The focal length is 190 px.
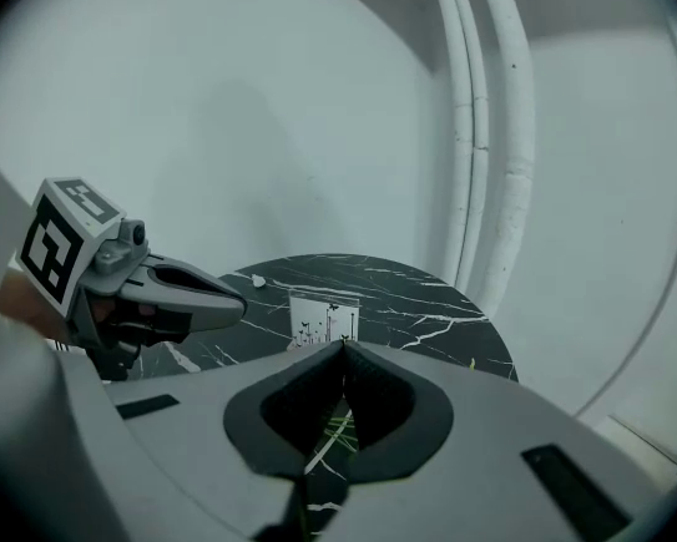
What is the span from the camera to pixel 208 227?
0.541 metres

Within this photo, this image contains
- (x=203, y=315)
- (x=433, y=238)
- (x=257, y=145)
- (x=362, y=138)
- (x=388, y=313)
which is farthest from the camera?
(x=433, y=238)

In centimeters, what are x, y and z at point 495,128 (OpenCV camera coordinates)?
(44.1, -39.1, 33.9)

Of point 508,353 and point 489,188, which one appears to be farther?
point 489,188

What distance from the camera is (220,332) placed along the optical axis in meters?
0.347

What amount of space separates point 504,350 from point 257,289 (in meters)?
0.575

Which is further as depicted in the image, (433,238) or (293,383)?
(433,238)

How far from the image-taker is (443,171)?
2.365ft

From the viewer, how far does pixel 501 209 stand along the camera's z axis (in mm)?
399

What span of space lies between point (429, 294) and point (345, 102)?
2.265 ft

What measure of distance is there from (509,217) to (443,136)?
1.897ft

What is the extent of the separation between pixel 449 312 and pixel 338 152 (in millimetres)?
608

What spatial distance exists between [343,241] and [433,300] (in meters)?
0.436

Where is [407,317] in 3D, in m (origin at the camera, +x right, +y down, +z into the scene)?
(0.139, 0.096, 0.369)

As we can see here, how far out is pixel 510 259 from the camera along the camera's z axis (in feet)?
1.371

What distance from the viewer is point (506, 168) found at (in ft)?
1.137

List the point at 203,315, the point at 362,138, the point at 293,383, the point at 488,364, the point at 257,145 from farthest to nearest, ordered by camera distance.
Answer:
the point at 362,138, the point at 257,145, the point at 488,364, the point at 203,315, the point at 293,383

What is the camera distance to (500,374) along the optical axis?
0.214 m

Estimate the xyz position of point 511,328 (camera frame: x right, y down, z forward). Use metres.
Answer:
(0.678, 0.244, 0.569)

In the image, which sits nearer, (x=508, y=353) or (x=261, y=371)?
(x=261, y=371)

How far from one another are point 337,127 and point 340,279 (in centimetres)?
52.5

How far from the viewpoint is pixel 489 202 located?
44.7cm

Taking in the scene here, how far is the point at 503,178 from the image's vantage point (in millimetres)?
374
